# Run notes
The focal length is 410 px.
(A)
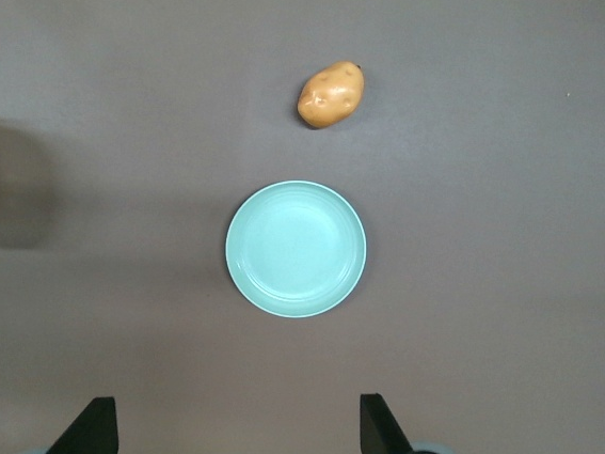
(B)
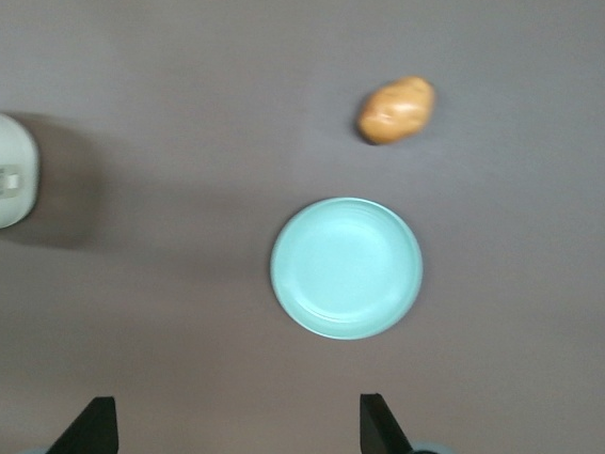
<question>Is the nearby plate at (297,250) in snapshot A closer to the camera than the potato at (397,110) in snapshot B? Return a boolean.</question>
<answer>False</answer>
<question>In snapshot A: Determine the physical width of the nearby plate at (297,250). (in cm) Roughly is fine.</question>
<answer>20 cm</answer>
